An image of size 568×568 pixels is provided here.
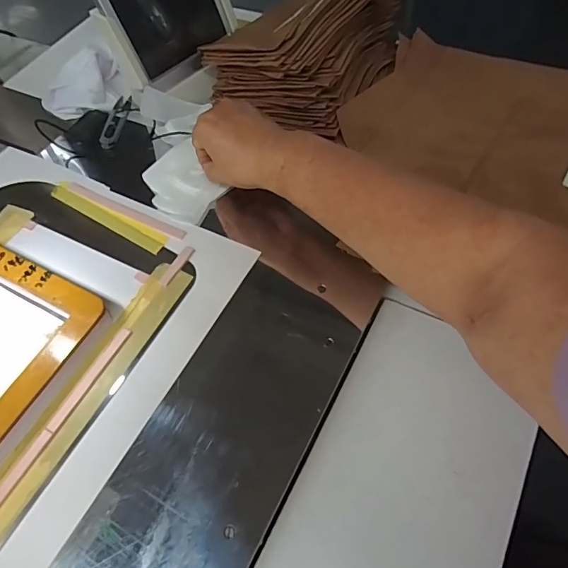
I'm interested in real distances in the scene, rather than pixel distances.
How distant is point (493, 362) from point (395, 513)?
0.138m

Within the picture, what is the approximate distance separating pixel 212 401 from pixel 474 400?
0.695 ft

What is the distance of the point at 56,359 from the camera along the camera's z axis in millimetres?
371

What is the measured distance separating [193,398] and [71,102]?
465 millimetres

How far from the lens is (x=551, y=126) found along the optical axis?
48.9 cm

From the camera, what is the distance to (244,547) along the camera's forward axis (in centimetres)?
30.0

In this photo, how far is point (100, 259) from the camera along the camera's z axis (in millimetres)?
440

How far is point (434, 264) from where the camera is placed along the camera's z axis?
11.86 inches

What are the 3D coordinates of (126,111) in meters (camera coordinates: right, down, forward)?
(-0.204, -0.223, 0.563)

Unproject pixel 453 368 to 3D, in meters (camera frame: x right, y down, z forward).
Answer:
(0.142, 0.070, 0.364)

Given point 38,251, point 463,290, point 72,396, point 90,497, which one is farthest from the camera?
point 38,251

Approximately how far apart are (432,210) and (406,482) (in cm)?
20.4

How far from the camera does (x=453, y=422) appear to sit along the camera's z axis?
0.347m

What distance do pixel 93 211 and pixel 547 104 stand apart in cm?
53.4

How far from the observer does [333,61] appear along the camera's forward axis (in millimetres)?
453

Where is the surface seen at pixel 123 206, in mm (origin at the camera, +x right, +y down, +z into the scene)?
(-175, -84, 475)

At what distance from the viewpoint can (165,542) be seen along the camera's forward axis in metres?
0.306

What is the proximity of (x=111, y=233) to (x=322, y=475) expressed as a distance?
313 millimetres

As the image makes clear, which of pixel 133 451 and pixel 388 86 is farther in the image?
pixel 388 86

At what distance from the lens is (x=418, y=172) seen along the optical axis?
48.9 cm

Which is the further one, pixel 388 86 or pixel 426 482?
pixel 388 86

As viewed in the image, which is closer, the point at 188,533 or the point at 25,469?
the point at 188,533

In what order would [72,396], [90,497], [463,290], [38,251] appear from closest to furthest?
[463,290]
[90,497]
[72,396]
[38,251]
